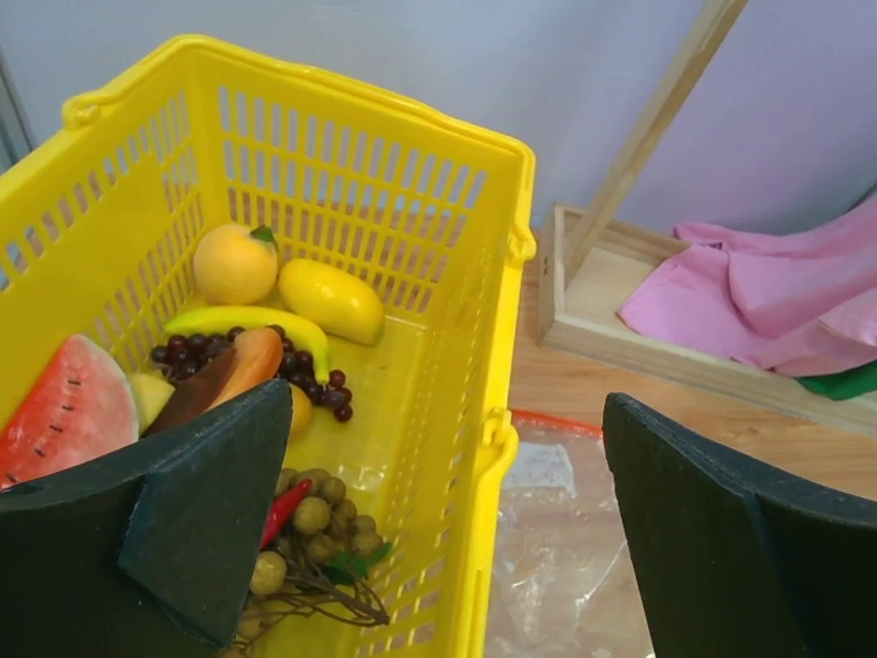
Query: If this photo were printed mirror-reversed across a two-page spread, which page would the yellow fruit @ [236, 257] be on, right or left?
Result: Right.
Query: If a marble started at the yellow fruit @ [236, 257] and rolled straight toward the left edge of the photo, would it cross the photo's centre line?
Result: No.
